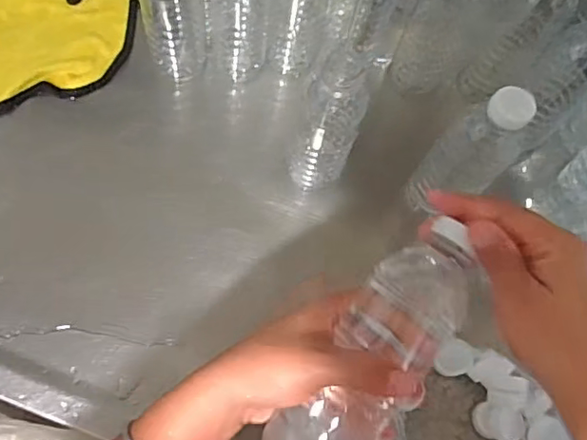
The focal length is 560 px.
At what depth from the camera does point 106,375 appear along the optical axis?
486 millimetres

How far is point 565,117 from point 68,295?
52.2cm

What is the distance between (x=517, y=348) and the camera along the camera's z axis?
328 millimetres

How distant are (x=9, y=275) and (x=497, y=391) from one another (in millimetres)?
462

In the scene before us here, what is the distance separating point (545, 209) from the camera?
60.9cm

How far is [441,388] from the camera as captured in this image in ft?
1.690

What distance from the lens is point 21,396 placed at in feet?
1.527

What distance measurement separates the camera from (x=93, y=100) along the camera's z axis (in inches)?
23.60

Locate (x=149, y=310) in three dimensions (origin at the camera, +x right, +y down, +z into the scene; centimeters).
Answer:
(-14.2, 8.9, 53.9)

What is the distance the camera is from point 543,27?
563mm

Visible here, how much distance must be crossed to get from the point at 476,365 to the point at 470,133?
0.203m

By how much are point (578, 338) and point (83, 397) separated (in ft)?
1.249

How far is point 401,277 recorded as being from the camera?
0.348 m

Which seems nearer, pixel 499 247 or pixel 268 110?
pixel 499 247

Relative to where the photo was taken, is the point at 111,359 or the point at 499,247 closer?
the point at 499,247

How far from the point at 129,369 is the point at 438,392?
275mm

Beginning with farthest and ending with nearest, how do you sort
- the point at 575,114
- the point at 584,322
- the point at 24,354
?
1. the point at 575,114
2. the point at 24,354
3. the point at 584,322

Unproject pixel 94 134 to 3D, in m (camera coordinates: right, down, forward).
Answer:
(-0.218, -0.093, 0.599)

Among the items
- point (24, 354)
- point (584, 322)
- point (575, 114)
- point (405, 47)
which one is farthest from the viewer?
point (405, 47)

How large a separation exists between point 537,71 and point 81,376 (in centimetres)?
52.6

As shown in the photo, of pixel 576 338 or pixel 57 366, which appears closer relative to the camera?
pixel 576 338

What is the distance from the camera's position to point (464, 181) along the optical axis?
1.612 feet

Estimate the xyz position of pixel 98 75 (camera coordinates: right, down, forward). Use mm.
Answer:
(-211, -155, 592)
